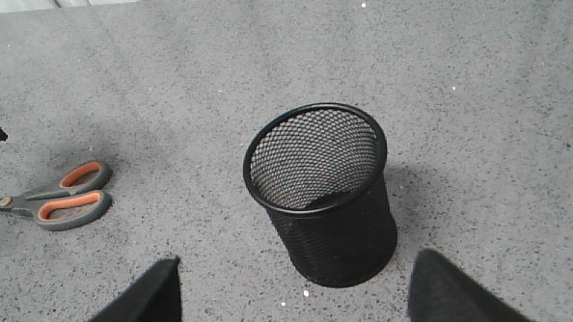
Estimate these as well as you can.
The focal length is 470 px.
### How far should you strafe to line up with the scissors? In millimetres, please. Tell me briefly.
213 mm to the left to line up with the scissors.

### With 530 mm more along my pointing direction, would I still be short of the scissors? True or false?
False

